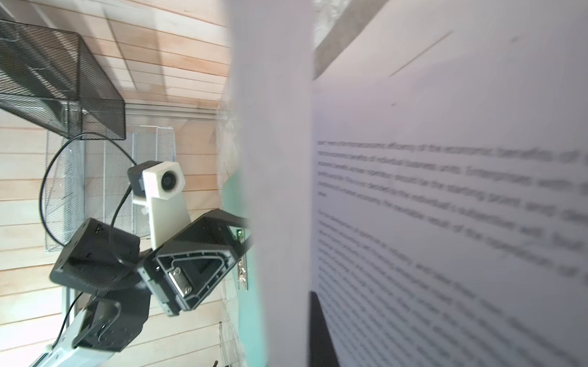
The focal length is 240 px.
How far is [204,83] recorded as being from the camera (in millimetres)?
687

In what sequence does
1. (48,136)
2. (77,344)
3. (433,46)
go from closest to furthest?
1. (433,46)
2. (77,344)
3. (48,136)

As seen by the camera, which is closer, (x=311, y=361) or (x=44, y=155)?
(x=311, y=361)

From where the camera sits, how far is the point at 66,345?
0.31 metres

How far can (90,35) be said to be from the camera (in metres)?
0.47

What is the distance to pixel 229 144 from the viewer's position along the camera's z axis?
0.56m

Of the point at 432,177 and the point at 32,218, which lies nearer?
the point at 432,177

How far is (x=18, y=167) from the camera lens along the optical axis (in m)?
0.71

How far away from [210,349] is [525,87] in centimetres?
109.6

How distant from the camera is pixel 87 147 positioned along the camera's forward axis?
752mm

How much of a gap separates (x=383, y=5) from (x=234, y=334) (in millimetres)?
641

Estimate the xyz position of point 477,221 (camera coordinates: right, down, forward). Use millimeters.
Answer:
(59, 12, 78)

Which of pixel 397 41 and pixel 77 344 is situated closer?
pixel 397 41

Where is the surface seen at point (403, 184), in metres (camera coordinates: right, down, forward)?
(0.047, 0.000, 0.103)

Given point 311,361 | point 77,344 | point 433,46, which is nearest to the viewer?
point 311,361

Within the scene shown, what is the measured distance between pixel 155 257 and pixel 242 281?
0.25m

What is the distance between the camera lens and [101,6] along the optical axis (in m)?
0.40

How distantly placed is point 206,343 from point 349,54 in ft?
3.43

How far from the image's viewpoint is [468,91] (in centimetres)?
7.8

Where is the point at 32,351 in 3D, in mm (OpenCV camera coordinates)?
(-762, 458, 727)

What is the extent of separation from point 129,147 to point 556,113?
869mm

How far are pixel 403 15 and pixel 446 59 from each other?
1.21 inches

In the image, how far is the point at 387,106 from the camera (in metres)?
0.11
